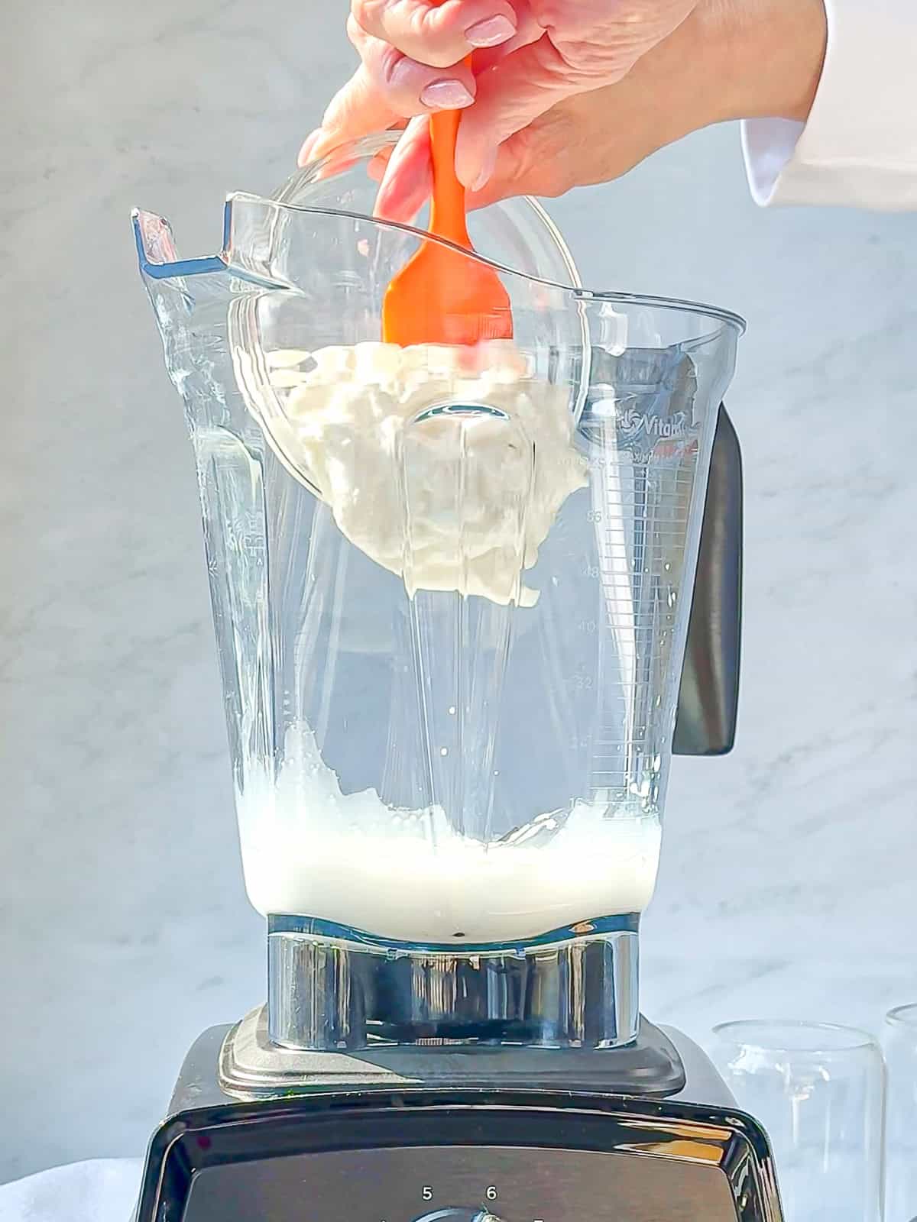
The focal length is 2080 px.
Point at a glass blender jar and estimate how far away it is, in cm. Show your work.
Position in the image: (440, 612)
Opposite edges: (379, 142), (483, 1040)
Size in pixels = √((483 - 379)² + (1040 - 142)²) = 904 px
Physical size ≈ 28.5 cm
Distance = focal length × physical size / size in pixels = 2080 × 28.5 / 904 = 65.6 cm
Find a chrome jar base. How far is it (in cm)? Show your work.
Position in the image: (452, 987)
Opposite edges: (268, 987), (635, 987)
Size in pixels = 635 - 268 = 367 px
Physical size ≈ 11.3 cm
Distance = focal length × physical size / size in pixels = 2080 × 11.3 / 367 = 64.0 cm
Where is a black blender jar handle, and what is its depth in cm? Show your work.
Position in the image: (714, 609)
Opposite edges: (704, 753), (724, 408)
Size in pixels = √((724 - 704)² + (753 - 408)²) = 346 px
Physical size ≈ 12.0 cm
Distance = focal length × physical size / size in pixels = 2080 × 12.0 / 346 = 72.1 cm
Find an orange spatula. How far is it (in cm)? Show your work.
Position in the image: (444, 272)
Opposite edges: (439, 0), (444, 342)
Size in pixels = √((444 - 439)² + (342 - 0)²) = 342 px
Physical size ≈ 10.6 cm
Distance = focal length × physical size / size in pixels = 2080 × 10.6 / 342 = 64.5 cm
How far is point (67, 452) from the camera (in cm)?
95.8
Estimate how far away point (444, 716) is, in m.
0.655
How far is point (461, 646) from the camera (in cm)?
65.4
